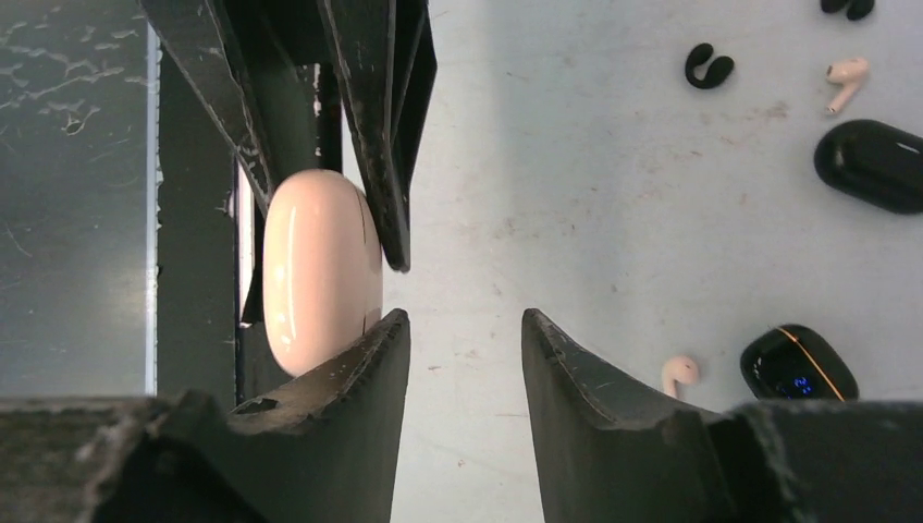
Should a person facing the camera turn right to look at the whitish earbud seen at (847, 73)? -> no
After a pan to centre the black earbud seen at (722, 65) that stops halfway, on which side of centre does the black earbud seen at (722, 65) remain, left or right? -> right
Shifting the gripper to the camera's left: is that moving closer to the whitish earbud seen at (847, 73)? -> no
